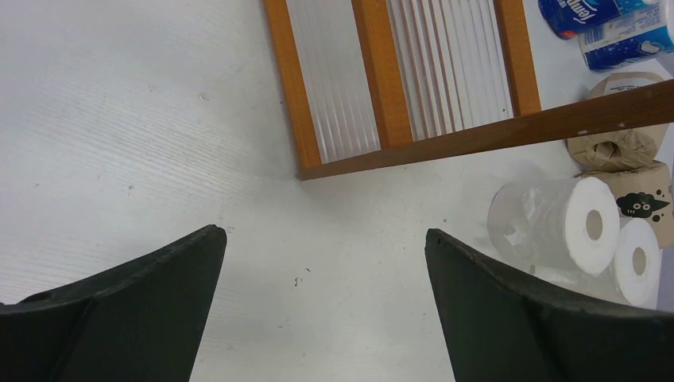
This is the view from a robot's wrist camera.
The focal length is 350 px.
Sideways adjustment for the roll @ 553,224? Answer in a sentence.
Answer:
My estimate is 24.6 cm right.
